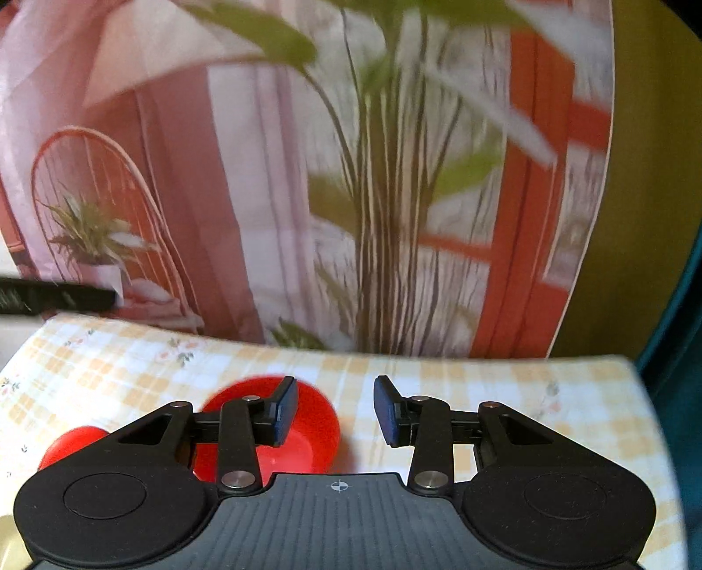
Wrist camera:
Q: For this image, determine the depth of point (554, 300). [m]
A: approx. 0.313 m
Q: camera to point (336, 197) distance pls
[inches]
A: approx. 12.6 in
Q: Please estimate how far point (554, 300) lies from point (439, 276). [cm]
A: approx. 14.2 cm
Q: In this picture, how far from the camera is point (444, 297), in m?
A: approx. 0.347 m
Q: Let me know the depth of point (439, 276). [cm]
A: approx. 33.6 cm
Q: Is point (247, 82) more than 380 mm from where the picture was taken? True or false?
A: false
